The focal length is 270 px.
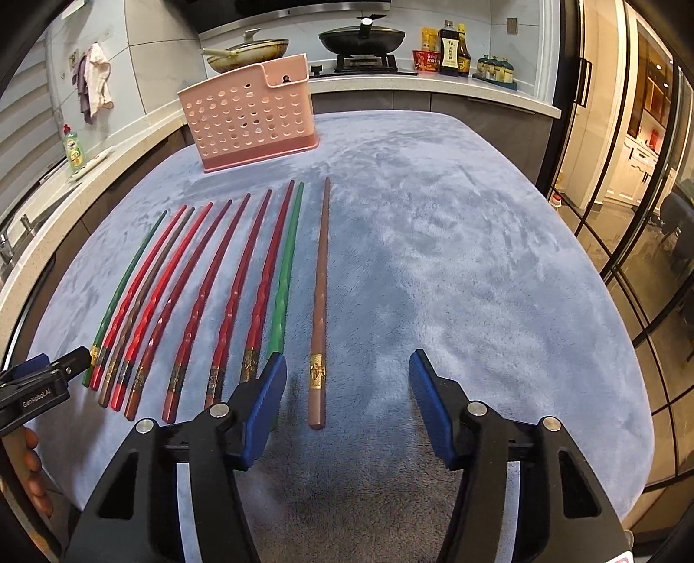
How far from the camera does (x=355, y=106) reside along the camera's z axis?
669mm

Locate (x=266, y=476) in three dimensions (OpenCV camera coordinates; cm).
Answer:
(-4.0, 9.1, 10.5)

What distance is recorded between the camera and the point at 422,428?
11.5 cm

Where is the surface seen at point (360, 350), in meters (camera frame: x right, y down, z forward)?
(0.007, 0.033, 0.146)

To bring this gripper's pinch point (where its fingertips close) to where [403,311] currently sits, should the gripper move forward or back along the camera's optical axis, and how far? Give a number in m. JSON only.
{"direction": "forward", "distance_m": 0.030}

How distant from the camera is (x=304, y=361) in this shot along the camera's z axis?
0.145 meters

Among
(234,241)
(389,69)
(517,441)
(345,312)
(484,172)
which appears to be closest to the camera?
(517,441)

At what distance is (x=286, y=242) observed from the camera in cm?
20.6

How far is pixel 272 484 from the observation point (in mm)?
102

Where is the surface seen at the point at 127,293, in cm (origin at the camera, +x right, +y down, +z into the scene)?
(-21.7, 0.2, 19.8)

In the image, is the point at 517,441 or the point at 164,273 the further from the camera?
the point at 164,273

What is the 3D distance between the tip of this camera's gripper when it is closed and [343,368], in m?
0.013

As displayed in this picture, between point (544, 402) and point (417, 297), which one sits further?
point (417, 297)

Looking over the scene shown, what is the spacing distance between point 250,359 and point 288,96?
32.3 centimetres

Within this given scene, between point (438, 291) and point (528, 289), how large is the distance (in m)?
0.071

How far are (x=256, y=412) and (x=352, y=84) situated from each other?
82.5 centimetres

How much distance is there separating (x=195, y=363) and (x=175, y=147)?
82.4cm

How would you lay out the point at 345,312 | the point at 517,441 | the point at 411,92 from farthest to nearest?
the point at 411,92, the point at 345,312, the point at 517,441

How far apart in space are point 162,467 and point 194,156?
56.1 cm

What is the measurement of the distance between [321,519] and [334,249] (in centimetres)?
17.5

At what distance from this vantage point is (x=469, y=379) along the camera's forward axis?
0.421ft

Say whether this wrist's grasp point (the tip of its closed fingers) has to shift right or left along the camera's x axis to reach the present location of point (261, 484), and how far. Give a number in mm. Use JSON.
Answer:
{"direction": "left", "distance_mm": 44}

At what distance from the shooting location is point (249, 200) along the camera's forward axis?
264 mm

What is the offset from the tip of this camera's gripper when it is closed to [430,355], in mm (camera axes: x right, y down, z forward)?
(44, -1, 10)

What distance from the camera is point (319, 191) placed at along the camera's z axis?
0.257 m

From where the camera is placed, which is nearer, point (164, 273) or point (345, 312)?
point (345, 312)

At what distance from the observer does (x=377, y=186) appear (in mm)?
255
